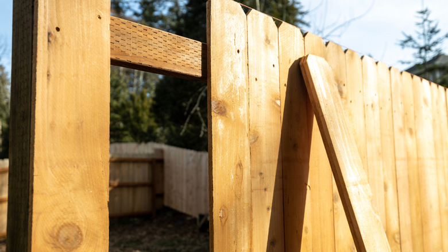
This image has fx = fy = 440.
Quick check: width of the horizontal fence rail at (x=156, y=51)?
The horizontal fence rail at (x=156, y=51) measures 96 mm across.
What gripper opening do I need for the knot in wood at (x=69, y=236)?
The true width of the knot in wood at (x=69, y=236) is 50 mm.
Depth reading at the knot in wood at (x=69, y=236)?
Relative to the camera, the knot in wood at (x=69, y=236) sits at a depth of 860 mm.
